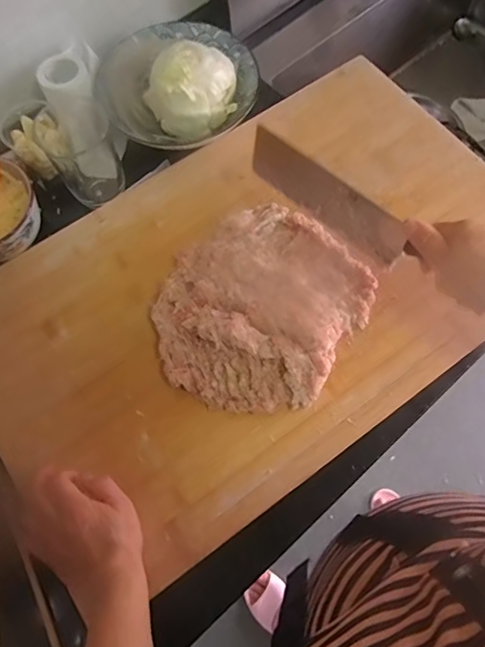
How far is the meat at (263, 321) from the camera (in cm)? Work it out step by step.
Edges: (321, 223), (201, 400)
True span ~ 22.9 cm
Span in the image = sqrt((321 - 201)**2 + (400 - 223)**2) = 214 px
Focal length ~ 480 px
Distance from the camera = focal length * true span / span in the image = 480 * 22.9 / 214 = 51.4 cm
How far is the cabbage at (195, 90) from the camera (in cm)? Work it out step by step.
Edges: (188, 39), (188, 142)
True span ~ 12.1 cm
Span in the image = 142 - 39 = 103 px
Distance from the camera = focal length * true span / span in the image = 480 * 12.1 / 103 = 56.4 cm
